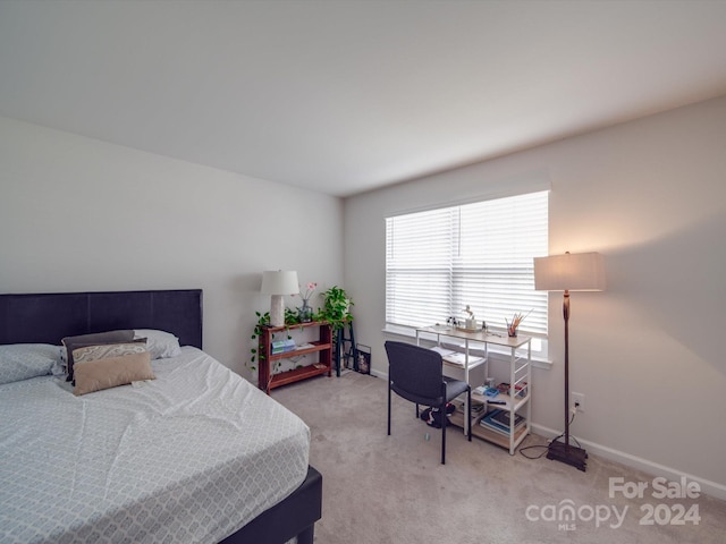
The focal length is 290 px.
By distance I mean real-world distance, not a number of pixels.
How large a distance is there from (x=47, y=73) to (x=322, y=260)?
2.94 m

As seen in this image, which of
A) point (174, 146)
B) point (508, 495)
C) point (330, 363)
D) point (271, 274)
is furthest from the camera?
point (330, 363)

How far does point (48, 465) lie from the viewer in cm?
111

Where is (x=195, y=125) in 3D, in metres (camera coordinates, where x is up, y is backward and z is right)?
(1.14, -2.25, -1.30)

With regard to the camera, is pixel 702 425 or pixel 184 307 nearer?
pixel 702 425

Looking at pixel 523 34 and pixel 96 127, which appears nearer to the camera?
pixel 523 34

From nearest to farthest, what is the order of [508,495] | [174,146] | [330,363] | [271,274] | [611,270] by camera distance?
[508,495] < [611,270] < [174,146] < [271,274] < [330,363]

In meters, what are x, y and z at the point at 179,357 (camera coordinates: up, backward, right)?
(-0.73, -2.47, -1.57)

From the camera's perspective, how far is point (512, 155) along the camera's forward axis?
2.71 meters

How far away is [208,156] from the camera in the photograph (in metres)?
2.87

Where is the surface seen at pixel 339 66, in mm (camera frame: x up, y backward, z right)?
(1139, -1598, -129)

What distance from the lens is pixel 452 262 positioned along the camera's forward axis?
320cm

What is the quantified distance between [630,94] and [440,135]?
118 centimetres

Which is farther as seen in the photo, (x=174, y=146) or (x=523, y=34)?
(x=174, y=146)

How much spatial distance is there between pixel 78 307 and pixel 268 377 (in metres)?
1.78

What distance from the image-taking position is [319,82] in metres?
1.73

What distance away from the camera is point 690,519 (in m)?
1.65

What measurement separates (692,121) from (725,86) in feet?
0.70

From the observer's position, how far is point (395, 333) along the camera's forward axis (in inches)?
145

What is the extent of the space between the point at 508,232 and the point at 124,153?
3.64 m

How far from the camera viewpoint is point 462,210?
3.10 m

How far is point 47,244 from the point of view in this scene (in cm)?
231

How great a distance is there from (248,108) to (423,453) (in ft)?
9.37
